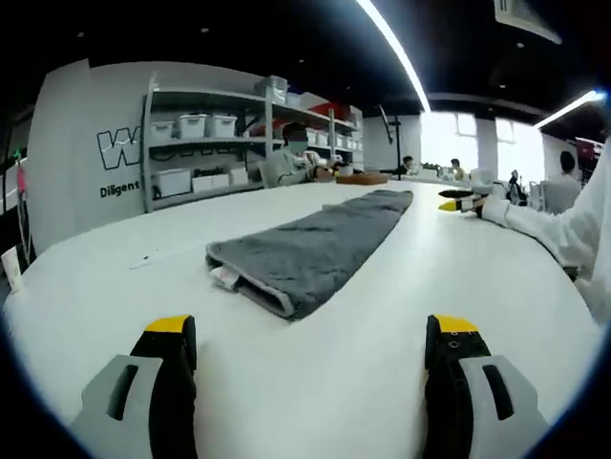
What's the camera's distance to the spot at (416,252) in m? Roughly is fine.
Approximately 0.24 meters.
What's the camera's distance to the spot at (304,389) in m? Roughly is fine.
Approximately 0.08 meters.
What's the camera's distance to the spot at (182,323) in m? Roughly is fine.
Approximately 0.09 meters.
What's the camera's distance to the spot at (304,314) in m? Roughly is fine.
Approximately 0.15 meters.
What's the camera's distance to the spot at (398,80) in m? Roughly is fine.
Approximately 3.08 meters.
What's the camera's distance to the spot at (369,275) in m? Roughly is fine.
Approximately 0.20 meters.
Can you measure the spot at (398,80) to the spot at (304,389) in m? Roughly is fine.
Close to 4.75 meters.
